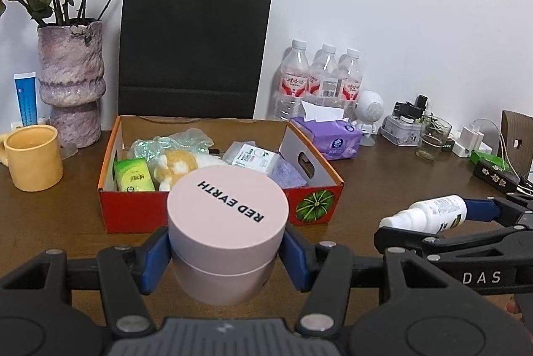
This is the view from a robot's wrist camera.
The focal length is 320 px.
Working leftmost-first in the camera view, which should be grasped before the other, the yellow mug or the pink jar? The yellow mug.
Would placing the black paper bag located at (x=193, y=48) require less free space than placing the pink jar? No.
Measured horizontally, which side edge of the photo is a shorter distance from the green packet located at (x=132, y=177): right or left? Left.
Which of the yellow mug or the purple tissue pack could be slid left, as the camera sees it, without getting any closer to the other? The yellow mug.
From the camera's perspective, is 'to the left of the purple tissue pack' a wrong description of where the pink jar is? No.
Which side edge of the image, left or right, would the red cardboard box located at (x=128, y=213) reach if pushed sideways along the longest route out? Right.
